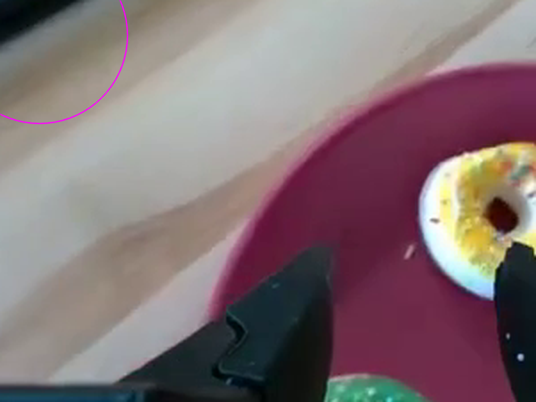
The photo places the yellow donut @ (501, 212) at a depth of 15.9 centimeters.
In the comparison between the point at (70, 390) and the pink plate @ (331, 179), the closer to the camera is the point at (70, 390).
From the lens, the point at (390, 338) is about 15.6 centimeters away.
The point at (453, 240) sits 15.3 centimeters from the camera.
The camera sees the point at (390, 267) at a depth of 16.3 centimeters.
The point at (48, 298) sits 16.7 centimeters from the camera.
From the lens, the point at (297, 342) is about 7.4 centimeters away.
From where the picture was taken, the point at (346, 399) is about 13.4 centimeters away.
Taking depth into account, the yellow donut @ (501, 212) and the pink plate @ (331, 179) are 5.1 centimeters apart.
